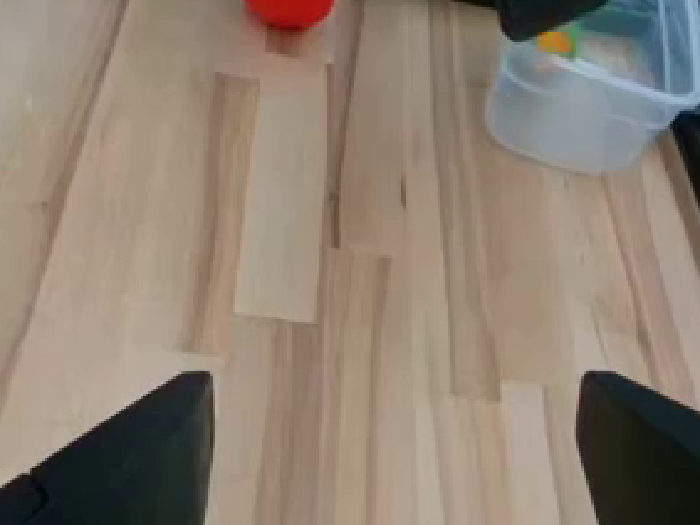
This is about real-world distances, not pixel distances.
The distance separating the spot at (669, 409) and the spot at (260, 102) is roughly 42.7 cm.
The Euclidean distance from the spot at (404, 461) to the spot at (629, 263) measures 20.3 cm.
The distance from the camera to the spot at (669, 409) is 9.3 cm.
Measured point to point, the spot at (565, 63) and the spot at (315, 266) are 18.3 cm apart.
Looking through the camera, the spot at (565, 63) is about 45.6 cm away.
